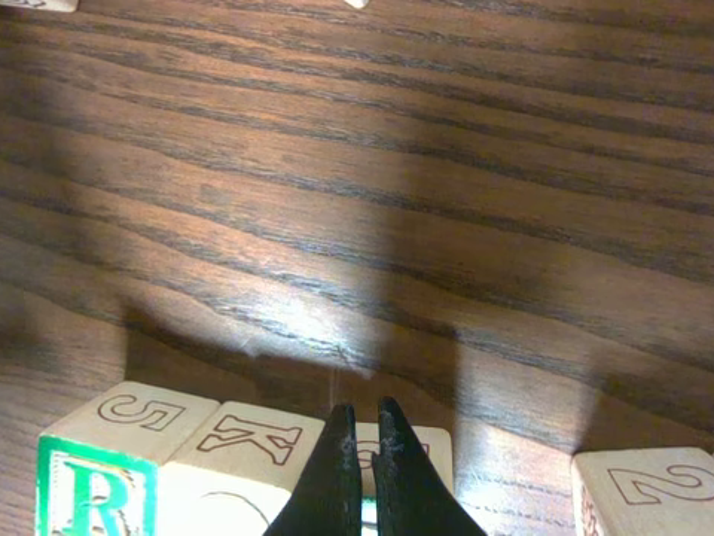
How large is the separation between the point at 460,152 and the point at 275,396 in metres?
0.076

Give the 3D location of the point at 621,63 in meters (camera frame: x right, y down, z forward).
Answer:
(0.055, -0.043, 0.100)

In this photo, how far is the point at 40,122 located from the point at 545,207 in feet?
0.423

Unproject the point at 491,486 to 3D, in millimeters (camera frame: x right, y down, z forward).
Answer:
(33, 54, 120)

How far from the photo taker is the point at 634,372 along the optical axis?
0.360 ft

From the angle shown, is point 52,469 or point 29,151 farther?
point 29,151

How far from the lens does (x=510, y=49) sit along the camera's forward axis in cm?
10.4

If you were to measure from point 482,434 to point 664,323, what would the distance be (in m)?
0.048

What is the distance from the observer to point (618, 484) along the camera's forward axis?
0.102 metres

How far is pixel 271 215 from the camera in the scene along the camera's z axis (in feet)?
0.389

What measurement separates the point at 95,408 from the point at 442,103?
0.363 feet

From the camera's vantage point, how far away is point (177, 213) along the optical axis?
123 millimetres

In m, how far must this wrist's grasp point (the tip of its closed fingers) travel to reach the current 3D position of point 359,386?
0.027

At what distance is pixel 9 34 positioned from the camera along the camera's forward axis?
123 mm

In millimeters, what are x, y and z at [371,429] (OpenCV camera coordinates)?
(3, 40, 119)

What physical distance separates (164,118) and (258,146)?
26mm

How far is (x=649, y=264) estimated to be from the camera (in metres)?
0.106

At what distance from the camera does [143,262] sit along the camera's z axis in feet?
0.415

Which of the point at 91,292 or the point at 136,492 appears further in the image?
the point at 91,292

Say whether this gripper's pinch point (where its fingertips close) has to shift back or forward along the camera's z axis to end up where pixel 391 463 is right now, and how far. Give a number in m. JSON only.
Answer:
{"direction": "back", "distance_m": 0.026}

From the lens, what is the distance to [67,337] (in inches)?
5.28

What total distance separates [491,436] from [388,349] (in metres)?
0.033

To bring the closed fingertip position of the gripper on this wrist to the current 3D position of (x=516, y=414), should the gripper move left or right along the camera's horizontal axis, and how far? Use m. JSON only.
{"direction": "right", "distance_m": 0.039}

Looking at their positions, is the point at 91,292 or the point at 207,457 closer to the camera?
the point at 207,457

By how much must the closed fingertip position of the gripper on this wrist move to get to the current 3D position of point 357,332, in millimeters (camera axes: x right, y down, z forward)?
(1, -18, 25)
